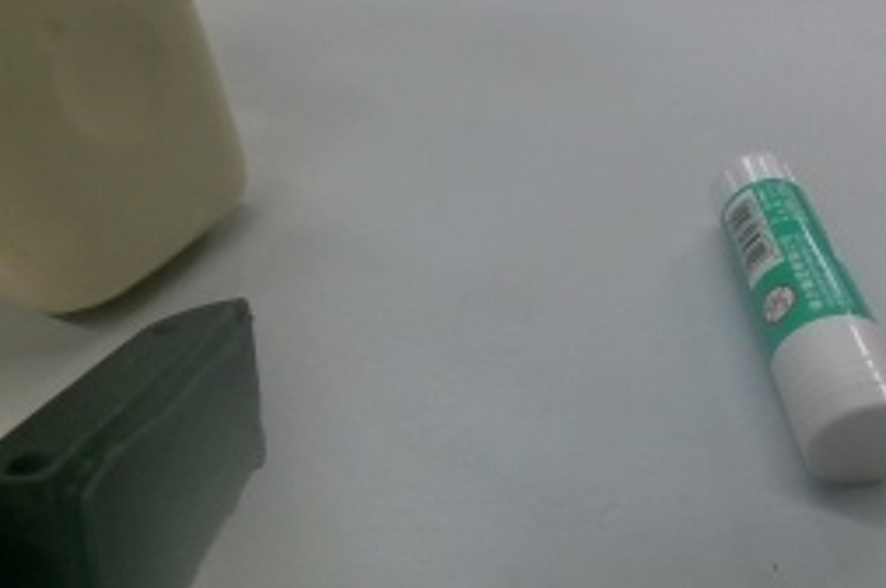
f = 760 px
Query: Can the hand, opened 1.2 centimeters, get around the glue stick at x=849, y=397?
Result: no
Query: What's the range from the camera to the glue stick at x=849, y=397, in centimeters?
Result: ~15 centimeters
